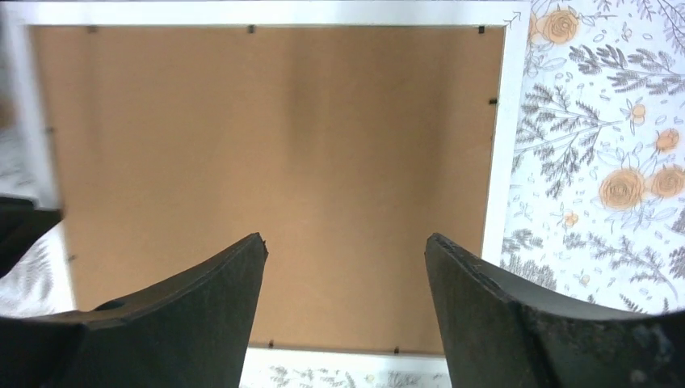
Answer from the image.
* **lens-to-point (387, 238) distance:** 345 mm.
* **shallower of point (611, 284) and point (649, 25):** Point (649, 25).
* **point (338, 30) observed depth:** 297 mm.
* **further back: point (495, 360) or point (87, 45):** Point (87, 45).
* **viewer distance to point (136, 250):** 364 mm.
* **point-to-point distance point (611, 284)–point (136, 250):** 486 mm.
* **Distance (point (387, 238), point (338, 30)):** 194 mm.
